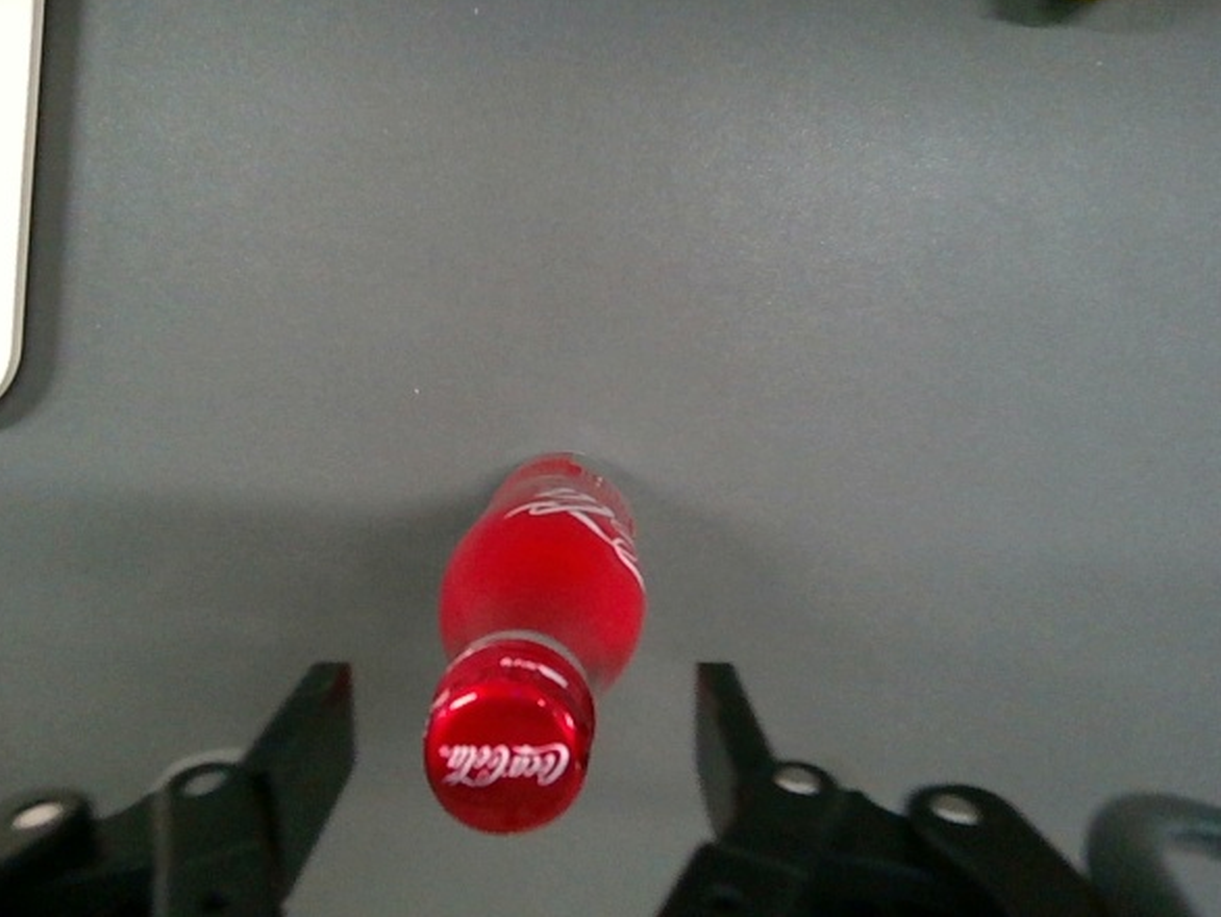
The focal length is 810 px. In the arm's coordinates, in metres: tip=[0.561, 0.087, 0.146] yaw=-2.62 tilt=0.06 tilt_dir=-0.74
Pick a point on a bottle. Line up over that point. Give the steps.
Bottle: at (542, 603)
Going straight down, the gripper lands at: (513, 693)
Error right in the picture ≈ 0.006 m
Error up in the picture ≈ 0.012 m
Picture right, in the arm's axes = (cos(yaw), sin(yaw)) = (cos(-2.62), sin(-2.62)) = (-0.867, -0.498)
Picture up, in the arm's axes = (-sin(yaw), cos(yaw)) = (0.498, -0.867)
Move = error right * picture right + error up * picture up = 0.006 * (-0.867, -0.498) + 0.012 * (0.498, -0.867) = (0.001, -0.013) m
Goal = tip + move = (0.561, 0.087) + (0.001, -0.013) = (0.562, 0.074) m
Distance to move = sqrt(0.001^2 + (-0.013)^2) = 0.013 m
Lined up already (within 0.02 m)? 0.013 < 0.02, so yes
